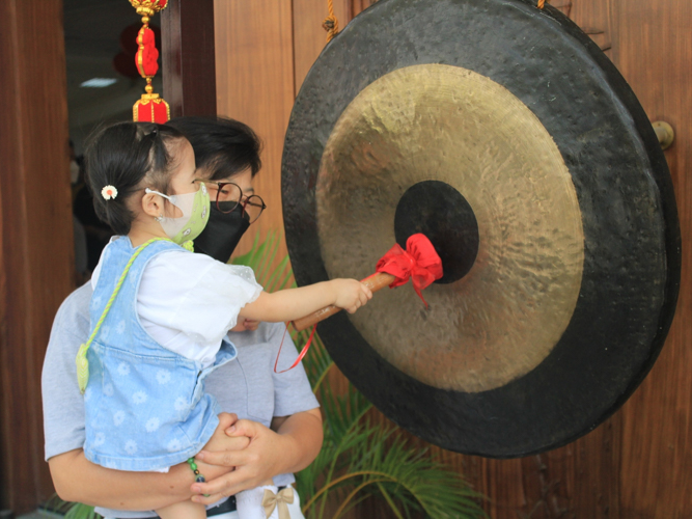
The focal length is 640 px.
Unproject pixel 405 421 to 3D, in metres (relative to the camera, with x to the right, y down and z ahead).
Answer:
(0.09, 0.25, 1.00)

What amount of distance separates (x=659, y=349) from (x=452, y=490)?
738 mm

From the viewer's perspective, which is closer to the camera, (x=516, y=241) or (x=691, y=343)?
(x=516, y=241)

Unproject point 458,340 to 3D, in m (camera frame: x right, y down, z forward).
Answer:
(0.16, 0.11, 0.90)

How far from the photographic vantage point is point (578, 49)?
27.2 inches

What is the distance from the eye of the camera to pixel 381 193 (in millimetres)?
973

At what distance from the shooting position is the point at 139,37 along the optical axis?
134cm

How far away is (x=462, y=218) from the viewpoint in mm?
858

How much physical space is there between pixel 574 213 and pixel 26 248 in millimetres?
1980

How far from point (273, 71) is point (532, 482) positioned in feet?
3.79

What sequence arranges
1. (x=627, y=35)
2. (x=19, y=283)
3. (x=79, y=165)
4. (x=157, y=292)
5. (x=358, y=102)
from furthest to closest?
1. (x=79, y=165)
2. (x=19, y=283)
3. (x=627, y=35)
4. (x=358, y=102)
5. (x=157, y=292)

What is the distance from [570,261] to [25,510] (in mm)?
2242

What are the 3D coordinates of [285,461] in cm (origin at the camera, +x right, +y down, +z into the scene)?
(-8, 28, 87)

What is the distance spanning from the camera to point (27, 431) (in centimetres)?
223

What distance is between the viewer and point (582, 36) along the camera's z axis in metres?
0.71

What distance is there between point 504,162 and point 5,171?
1906 millimetres

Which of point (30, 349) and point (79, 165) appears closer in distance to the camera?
point (30, 349)

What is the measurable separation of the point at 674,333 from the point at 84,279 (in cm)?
280

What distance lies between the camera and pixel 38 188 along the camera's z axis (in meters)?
2.21

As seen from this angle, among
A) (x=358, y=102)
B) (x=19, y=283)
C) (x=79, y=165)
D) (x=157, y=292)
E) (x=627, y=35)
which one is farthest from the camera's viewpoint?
(x=79, y=165)

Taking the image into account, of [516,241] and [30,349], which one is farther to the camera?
[30,349]

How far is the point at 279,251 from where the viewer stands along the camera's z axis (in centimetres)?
167

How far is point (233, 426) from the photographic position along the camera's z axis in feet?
2.74
